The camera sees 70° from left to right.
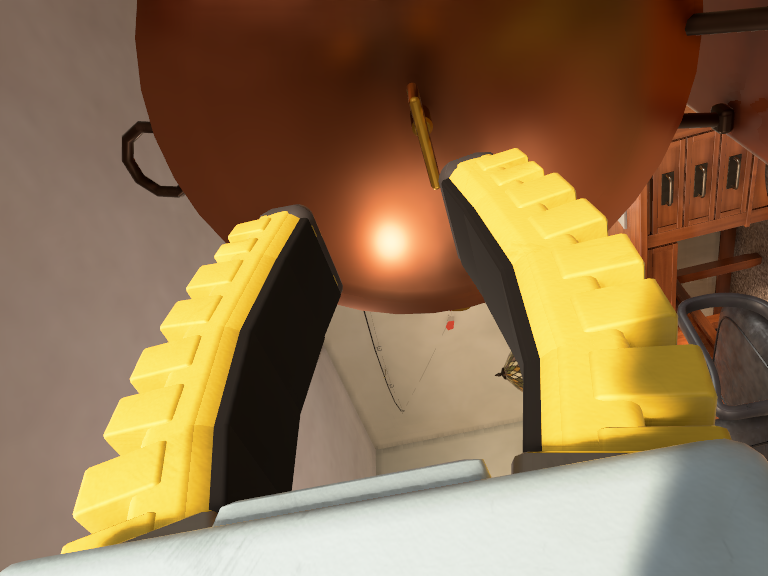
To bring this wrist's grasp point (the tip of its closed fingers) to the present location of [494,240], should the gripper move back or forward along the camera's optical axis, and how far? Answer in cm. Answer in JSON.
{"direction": "back", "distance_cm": 3.7}

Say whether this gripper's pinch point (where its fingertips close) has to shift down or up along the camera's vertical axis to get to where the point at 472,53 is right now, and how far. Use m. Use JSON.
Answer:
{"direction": "up", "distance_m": 0.076}

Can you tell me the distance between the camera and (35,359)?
1152 millimetres

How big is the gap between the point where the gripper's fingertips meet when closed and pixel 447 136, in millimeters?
102

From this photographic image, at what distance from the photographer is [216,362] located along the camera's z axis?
96 millimetres

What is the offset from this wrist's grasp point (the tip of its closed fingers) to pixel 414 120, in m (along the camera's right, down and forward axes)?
(0.010, -0.045, 0.047)

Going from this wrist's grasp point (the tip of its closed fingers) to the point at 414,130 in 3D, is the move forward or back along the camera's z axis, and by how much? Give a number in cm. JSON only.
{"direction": "forward", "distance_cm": 6.7}

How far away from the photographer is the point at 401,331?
3.14m

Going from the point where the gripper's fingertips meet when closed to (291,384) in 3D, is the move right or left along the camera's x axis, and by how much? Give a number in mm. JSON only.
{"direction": "left", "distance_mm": 21}

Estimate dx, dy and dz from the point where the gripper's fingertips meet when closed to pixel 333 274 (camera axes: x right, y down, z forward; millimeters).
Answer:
(-14, 9, 6)

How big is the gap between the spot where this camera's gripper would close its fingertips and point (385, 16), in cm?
10.4

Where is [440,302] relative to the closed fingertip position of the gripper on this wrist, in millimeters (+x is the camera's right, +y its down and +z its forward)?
(29, 20, 145)

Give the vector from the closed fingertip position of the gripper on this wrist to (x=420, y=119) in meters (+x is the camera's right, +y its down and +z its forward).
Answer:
(0.012, -0.045, 0.046)

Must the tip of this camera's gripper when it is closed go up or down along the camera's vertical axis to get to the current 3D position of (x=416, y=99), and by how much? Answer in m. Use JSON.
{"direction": "up", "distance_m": 0.051}

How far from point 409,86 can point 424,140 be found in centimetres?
2.0

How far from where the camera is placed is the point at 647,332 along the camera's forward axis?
0.07m

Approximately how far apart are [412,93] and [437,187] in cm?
3.5

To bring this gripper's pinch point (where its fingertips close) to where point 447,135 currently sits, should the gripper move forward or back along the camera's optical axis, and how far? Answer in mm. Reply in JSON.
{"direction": "forward", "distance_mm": 85}

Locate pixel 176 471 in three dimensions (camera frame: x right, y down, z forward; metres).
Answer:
(-0.029, 0.026, 0.077)

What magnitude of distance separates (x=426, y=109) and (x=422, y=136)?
29mm
